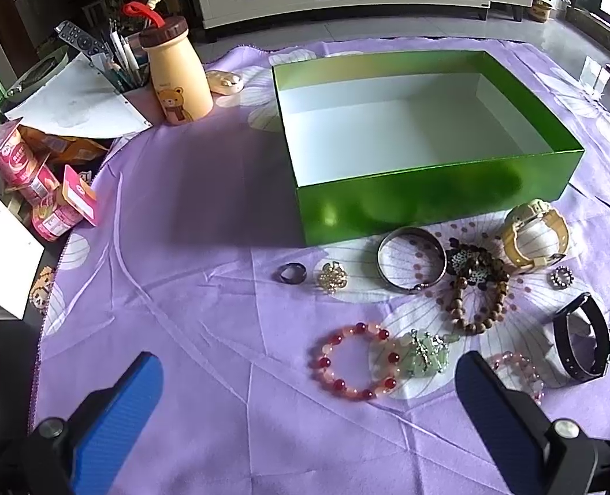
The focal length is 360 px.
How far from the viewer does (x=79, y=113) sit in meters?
0.375

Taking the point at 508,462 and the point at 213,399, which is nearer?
the point at 508,462

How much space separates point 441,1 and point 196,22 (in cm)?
138.5

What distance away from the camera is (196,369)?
0.818 feet

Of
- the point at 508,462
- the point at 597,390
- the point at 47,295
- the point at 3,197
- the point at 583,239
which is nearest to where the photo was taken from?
the point at 508,462

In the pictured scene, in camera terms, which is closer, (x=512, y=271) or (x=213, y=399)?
(x=213, y=399)

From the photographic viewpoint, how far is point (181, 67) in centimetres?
38.0

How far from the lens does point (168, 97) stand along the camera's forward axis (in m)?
0.405

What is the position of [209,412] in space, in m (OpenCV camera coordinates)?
(-0.069, 0.119, 0.230)

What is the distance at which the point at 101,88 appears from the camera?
394mm

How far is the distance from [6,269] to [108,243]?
0.129 meters

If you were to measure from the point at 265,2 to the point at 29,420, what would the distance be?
75.39 inches

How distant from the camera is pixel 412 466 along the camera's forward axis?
0.640 feet

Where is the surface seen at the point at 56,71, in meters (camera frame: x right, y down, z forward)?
(-0.374, -0.266, 0.389)

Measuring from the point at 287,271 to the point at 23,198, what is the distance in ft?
1.264

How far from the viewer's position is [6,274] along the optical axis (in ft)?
0.915

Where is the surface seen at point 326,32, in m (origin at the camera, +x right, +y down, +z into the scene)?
(0.106, -1.102, 1.578)

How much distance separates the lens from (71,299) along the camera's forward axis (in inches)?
11.63

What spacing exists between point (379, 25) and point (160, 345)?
6.276ft

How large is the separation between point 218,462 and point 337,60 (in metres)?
0.406

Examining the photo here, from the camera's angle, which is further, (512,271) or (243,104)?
(243,104)

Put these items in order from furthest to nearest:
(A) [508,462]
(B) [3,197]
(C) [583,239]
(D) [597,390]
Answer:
(B) [3,197] > (C) [583,239] > (D) [597,390] > (A) [508,462]

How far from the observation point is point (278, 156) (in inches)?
14.75
